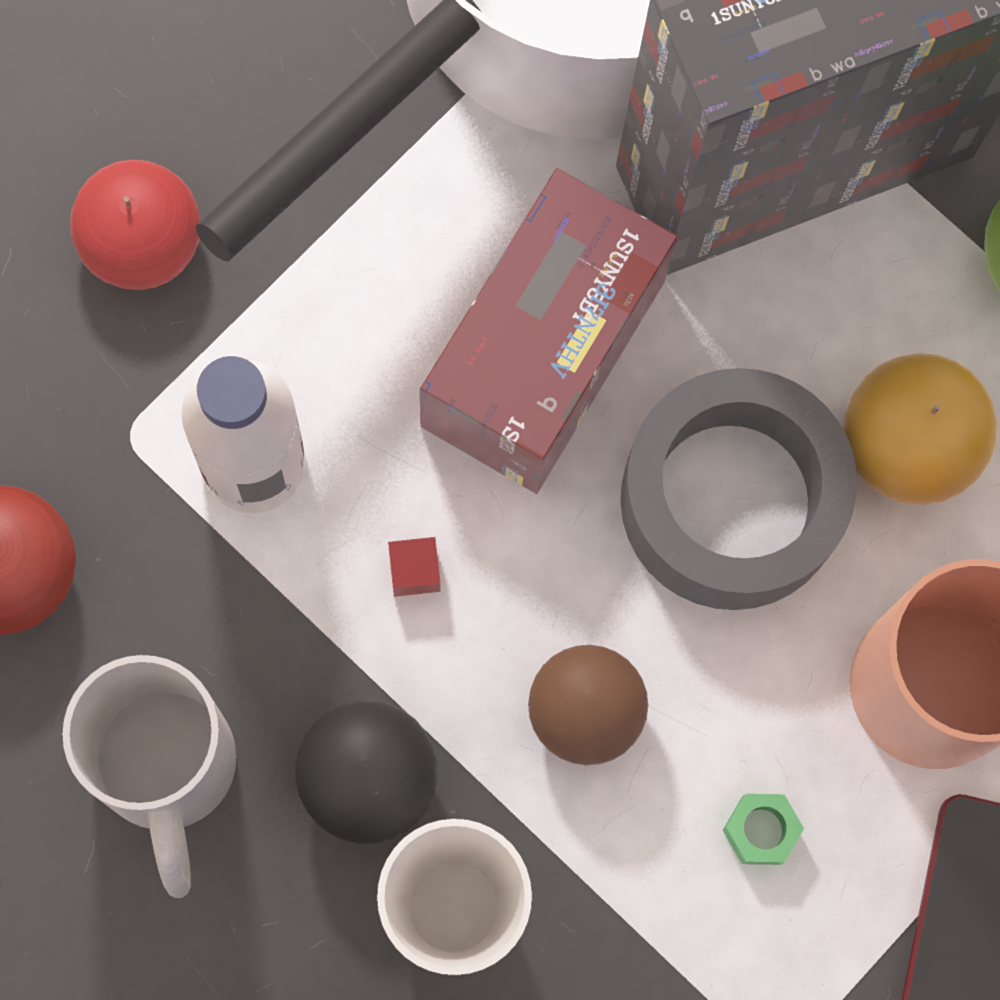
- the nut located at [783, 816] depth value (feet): 4.0
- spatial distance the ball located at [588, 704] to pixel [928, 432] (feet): 0.7
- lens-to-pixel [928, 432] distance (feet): 3.9
